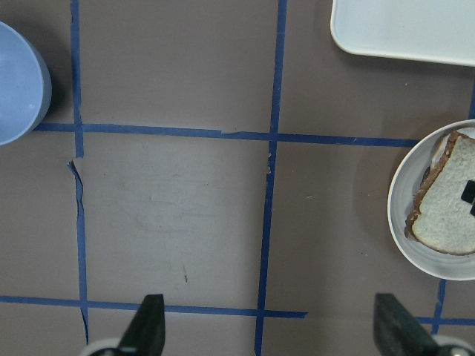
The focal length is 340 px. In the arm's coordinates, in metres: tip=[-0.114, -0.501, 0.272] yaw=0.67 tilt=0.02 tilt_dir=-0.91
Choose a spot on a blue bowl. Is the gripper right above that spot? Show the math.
Blue bowl: pixel (25, 81)
Spot straight below the gripper: (250, 194)
Gap right in the image ≈ -0.263 m
Gap up in the image ≈ 0.145 m
Image right, in the arm's axes = (cos(yaw), sin(yaw)) = (cos(0.67), sin(0.67)) = (0.784, 0.621)
Image up, in the arm's axes = (-sin(yaw), cos(yaw)) = (-0.621, 0.784)
Move = gap right × image right + gap up × image up = -0.263 × (0.784, 0.621) + 0.145 × (-0.621, 0.784) = (-0.296, -0.050) m
New position = tip + move = (-0.114, -0.501) + (-0.296, -0.050) = (-0.410, -0.551) m
Distance to move = √((-0.296)² + (-0.050)²) = 0.300 m
Lined up (within 0.02 m)? 0.300 ≥ 0.02, so no
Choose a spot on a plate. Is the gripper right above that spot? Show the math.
Plate: pixel (436, 263)
Spot straight below the gripper: (250, 194)
Gap right in the image ≈ 0.234 m
Gap up in the image ≈ -0.093 m
Image right, in the arm's axes = (cos(yaw), sin(yaw)) = (cos(0.67), sin(0.67)) = (0.784, 0.621)
Image up, in the arm's axes = (-sin(yaw), cos(yaw)) = (-0.621, 0.784)
Move = gap right × image right + gap up × image up = 0.234 × (0.784, 0.621) + (-0.093) × (-0.621, 0.784) = (0.241, 0.072) m
New position = tip + move = (-0.114, -0.501) + (0.241, 0.072) = (0.127, -0.429) m
Distance to move = √(0.241² + 0.072²) = 0.252 m
Lined up (within 0.02 m)? 0.252 ≥ 0.02, so no
